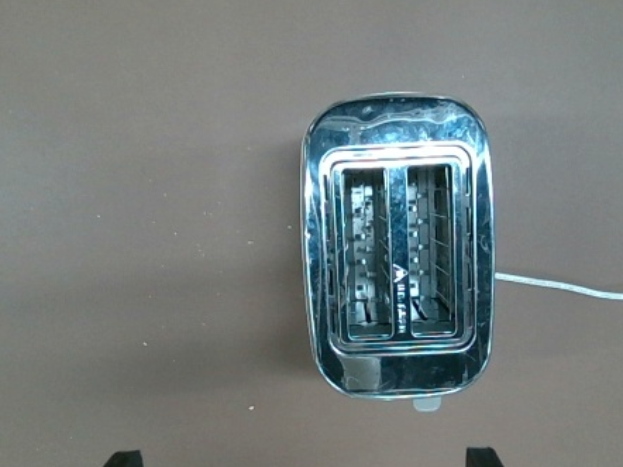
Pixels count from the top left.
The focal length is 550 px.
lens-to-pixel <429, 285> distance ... 50.9 centimeters
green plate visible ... 0
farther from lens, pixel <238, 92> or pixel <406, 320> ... pixel <238, 92>
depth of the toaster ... 43.6 centimeters
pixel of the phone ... not in this picture
